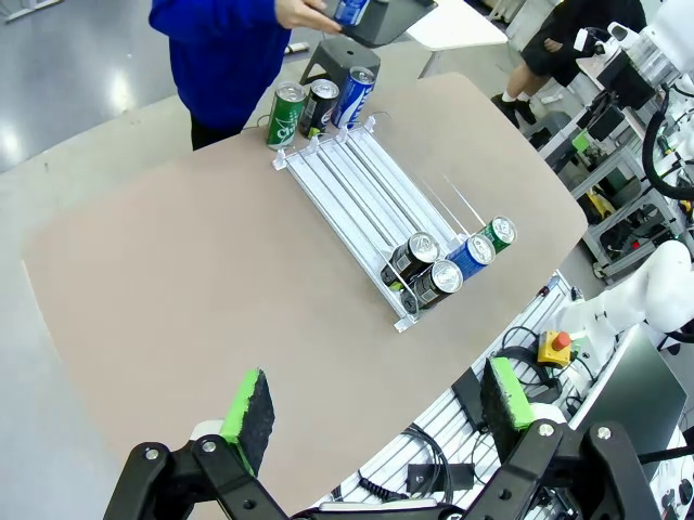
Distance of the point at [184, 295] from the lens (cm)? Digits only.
55.3
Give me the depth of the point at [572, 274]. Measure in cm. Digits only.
215.3
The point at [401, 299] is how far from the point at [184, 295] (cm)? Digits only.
34.8
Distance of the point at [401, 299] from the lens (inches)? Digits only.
25.6
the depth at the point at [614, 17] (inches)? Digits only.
55.0
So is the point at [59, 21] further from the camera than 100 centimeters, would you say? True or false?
true
